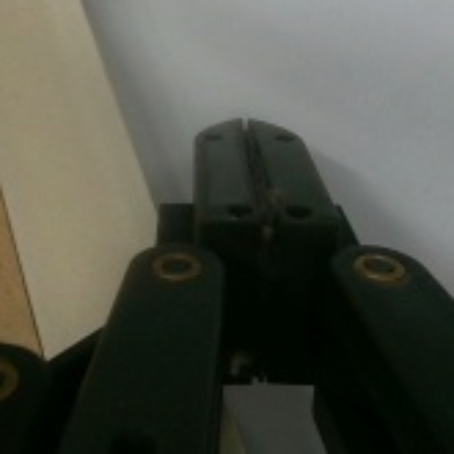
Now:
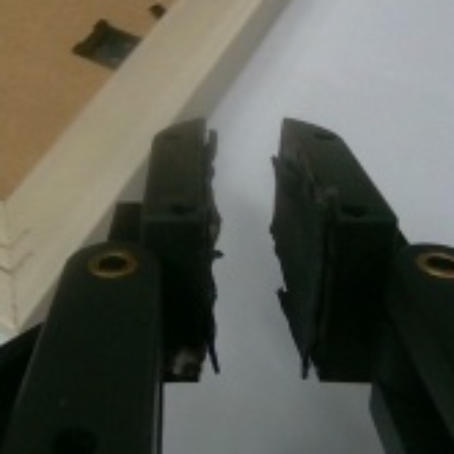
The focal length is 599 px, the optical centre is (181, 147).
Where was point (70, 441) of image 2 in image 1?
on the gripper
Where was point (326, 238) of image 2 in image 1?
on the gripper
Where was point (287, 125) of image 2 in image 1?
on the gripper
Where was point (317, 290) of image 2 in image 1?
on the gripper
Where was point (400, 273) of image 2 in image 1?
on the gripper
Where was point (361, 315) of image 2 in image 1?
on the gripper
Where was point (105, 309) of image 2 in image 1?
on the gripper
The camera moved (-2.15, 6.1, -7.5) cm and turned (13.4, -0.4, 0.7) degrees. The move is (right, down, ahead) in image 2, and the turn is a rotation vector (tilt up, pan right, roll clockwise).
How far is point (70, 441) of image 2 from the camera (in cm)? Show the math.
In image 1: it moves with the camera, so can't triangulate
Depth by eye ≈ 5.0 cm
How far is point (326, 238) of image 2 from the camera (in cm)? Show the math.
In image 1: it moves with the camera, so can't triangulate
Depth by eye ≈ 7.7 cm
